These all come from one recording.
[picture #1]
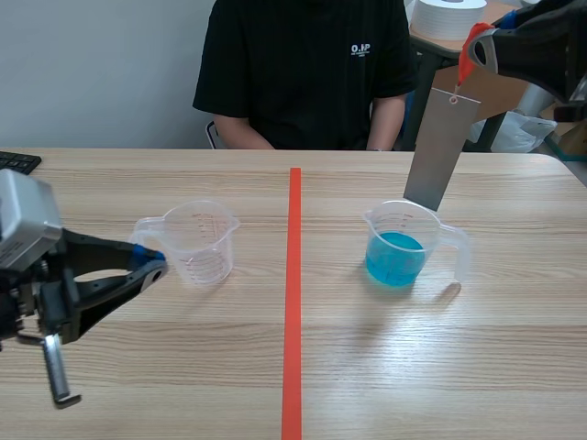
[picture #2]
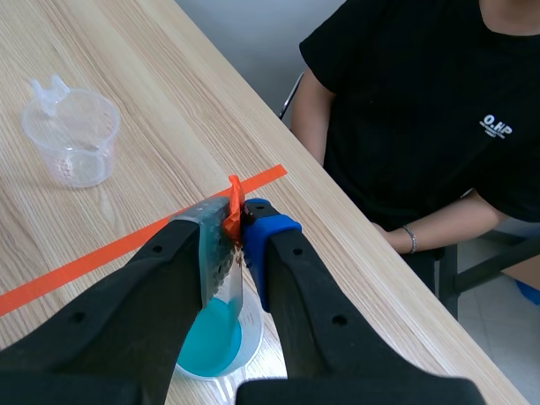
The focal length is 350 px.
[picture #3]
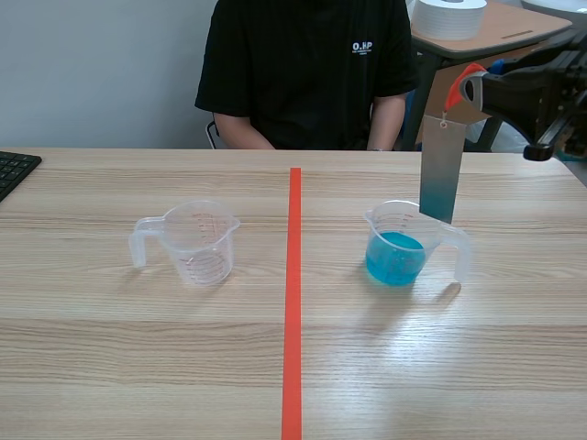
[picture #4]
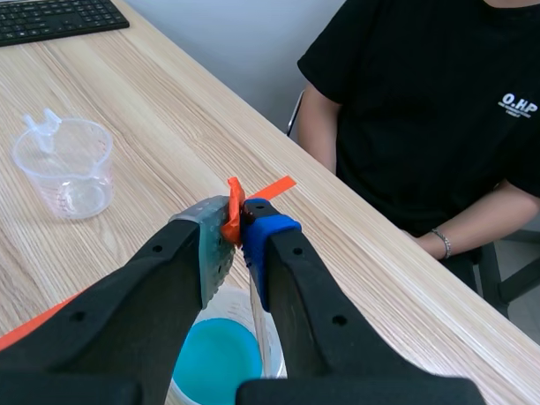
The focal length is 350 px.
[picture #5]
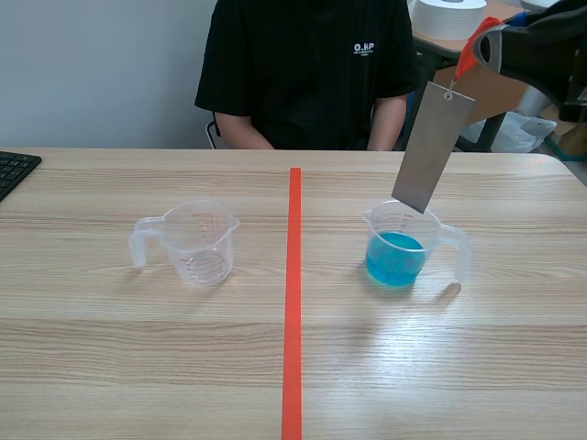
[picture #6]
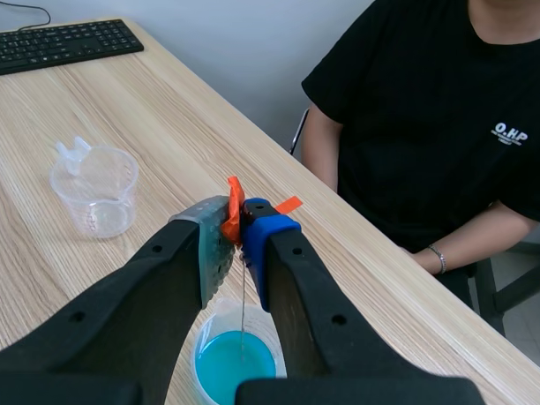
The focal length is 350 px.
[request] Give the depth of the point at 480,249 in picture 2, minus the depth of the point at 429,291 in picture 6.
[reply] 1.061 meters
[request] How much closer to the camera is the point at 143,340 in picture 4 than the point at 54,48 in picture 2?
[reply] 0.449 meters
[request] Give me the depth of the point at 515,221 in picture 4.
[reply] 0.611 meters
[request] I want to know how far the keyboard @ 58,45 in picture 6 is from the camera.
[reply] 0.665 meters
